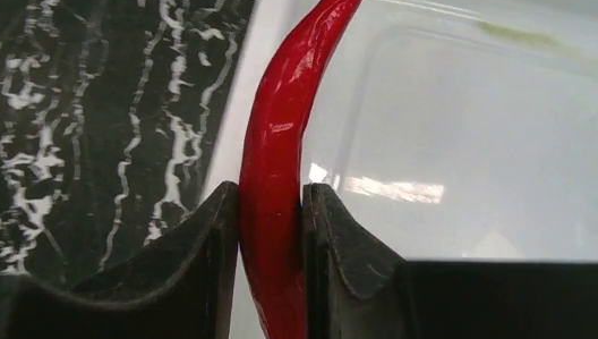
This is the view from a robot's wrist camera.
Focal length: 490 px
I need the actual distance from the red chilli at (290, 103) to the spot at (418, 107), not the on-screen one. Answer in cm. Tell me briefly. Somewhere around 24.6 cm.
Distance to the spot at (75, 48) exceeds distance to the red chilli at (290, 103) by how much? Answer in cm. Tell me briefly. Around 23.7 cm deeper.
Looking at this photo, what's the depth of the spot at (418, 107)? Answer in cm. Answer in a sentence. The spot at (418, 107) sits about 35.5 cm away.
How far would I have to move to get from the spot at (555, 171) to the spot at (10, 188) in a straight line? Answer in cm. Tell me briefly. Around 39.4 cm.
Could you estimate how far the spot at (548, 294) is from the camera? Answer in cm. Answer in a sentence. That's 3.4 cm.
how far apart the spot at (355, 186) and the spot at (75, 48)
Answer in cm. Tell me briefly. Around 23.3 cm, point to point.
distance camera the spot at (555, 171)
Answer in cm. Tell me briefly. Somewhere near 35.0 cm.
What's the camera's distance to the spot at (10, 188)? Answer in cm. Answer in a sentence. I'd estimate 35.8 cm.
